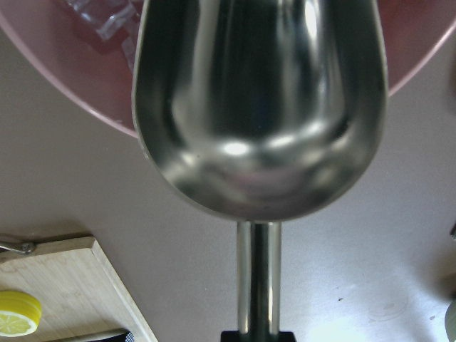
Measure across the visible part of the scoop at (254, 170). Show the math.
Physical size ≈ 8.0 cm
Opposite edges: (159, 170), (363, 170)
Size in pixels = 363 − 159 = 204 px
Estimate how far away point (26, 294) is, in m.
0.36
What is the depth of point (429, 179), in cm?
33.2
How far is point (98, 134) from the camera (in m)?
0.27
